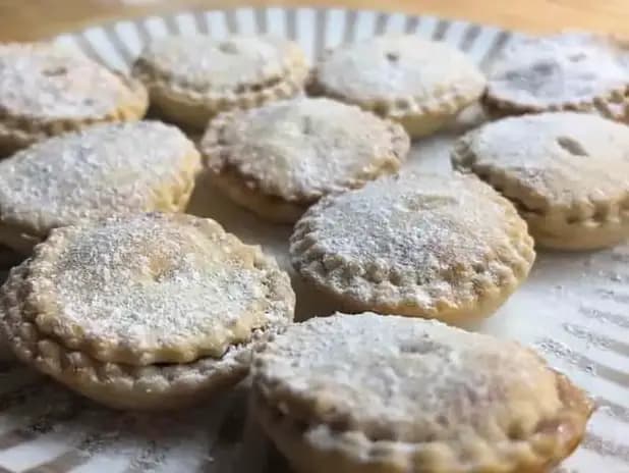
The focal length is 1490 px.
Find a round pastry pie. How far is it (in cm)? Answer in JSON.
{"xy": [414, 247], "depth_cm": 41.0}
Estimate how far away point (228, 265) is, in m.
0.41
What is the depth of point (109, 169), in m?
0.45
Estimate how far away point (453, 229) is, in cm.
41.4
